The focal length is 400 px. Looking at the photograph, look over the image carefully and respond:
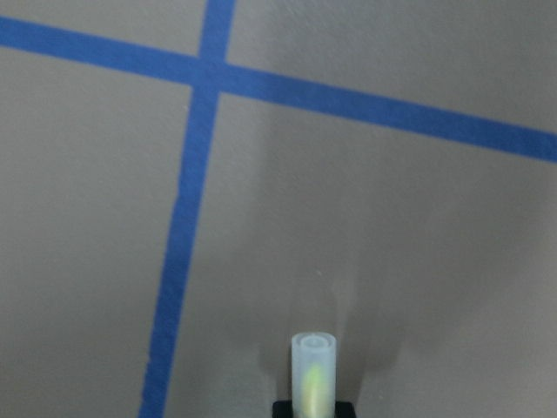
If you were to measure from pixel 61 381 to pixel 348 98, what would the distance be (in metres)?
0.157

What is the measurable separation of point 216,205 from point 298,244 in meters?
0.034

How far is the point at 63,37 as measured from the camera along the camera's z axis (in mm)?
144

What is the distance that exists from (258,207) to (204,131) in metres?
0.034

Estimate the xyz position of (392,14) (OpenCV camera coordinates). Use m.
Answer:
(0.040, -0.069, 0.142)

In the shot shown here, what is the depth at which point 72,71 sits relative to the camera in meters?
0.146

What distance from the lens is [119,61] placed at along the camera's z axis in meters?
0.145

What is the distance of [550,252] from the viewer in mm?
153

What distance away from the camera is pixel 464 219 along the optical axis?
15.1 cm

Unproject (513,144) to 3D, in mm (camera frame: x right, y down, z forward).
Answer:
(86, -23, 148)

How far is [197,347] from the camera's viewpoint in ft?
0.517

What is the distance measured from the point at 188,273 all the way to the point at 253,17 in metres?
0.097

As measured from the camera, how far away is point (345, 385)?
0.159 metres

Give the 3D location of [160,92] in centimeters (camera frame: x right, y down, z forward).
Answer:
(-4.3, -4.2, 14.6)

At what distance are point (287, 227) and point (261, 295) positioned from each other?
0.093 feet

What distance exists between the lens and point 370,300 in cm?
15.5

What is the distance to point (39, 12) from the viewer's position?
0.143 metres

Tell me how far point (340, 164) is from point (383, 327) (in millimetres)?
66
